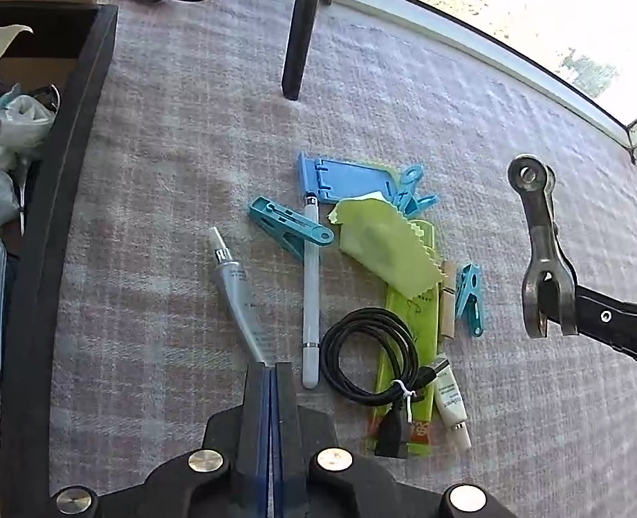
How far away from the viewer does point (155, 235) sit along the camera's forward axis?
0.760ft

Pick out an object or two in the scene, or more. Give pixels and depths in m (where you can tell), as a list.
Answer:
- clamp (539, 244)
- green cloth (382, 244): 0.259 m
- white pen (311, 293): 0.251 m
- black container (45, 209): 0.164 m
- black cable (368, 355)
- ring-light tripod (306, 2)

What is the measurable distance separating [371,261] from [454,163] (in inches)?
6.88

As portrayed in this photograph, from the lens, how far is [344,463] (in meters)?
0.079

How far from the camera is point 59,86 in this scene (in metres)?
0.239

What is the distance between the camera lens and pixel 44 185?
16.7 centimetres

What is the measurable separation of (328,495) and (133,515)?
1.47 inches

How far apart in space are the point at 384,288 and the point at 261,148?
12.8 centimetres

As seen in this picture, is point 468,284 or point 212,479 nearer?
point 212,479

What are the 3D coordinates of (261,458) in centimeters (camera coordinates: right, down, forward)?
(-1.1, 4.1, 8.0)

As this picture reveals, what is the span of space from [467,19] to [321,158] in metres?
0.373

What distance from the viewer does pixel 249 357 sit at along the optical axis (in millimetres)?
227

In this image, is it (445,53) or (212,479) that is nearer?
(212,479)

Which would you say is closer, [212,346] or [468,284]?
[212,346]

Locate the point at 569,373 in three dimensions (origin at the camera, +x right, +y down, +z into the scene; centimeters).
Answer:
(24.1, 10.6, 34.2)

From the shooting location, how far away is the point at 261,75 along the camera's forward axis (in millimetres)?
321

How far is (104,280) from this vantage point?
20.8cm

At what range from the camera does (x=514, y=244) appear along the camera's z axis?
37.2 centimetres
